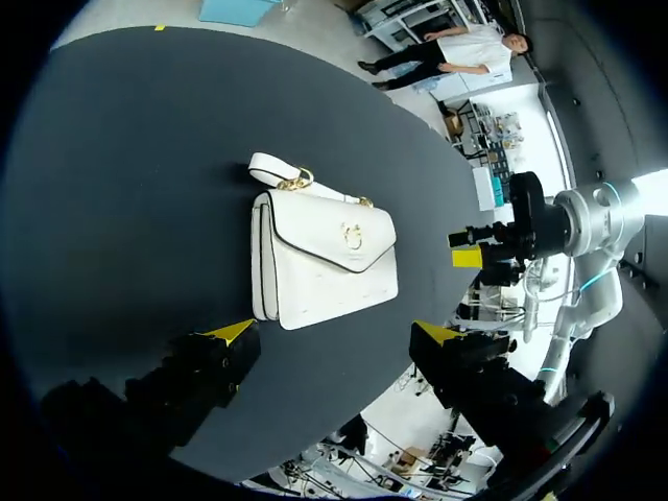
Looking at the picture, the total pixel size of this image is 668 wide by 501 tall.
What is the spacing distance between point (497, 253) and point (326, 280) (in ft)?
0.705

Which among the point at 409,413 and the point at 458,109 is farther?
the point at 458,109

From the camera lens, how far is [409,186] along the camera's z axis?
19.50 inches

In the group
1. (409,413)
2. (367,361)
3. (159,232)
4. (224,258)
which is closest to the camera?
(159,232)

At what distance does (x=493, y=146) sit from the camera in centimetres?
386.0

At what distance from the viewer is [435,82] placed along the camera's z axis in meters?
2.576

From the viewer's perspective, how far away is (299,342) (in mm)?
265

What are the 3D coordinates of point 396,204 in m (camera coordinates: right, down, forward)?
(0.129, -0.092, 0.441)

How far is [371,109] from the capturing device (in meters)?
0.417

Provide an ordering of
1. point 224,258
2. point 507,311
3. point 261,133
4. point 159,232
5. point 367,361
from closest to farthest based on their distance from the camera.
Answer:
point 159,232
point 224,258
point 261,133
point 367,361
point 507,311

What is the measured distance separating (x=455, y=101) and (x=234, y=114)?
5614 millimetres

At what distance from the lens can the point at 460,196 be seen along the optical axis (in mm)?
866

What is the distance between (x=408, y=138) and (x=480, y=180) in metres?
1.138

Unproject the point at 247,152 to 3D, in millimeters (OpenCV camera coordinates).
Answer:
(-102, -113, 231)

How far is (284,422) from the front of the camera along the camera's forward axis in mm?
233

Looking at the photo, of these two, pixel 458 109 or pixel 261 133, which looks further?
pixel 458 109

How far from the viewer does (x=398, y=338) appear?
16.74 inches

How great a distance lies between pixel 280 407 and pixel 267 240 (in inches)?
8.76

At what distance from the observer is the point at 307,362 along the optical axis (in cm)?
27.0

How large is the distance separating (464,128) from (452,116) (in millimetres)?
514

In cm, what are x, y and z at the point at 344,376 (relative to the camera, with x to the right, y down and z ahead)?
(1.8, 20.8, 31.6)

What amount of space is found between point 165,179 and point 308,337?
0.256 meters

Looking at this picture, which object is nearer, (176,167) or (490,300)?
(176,167)
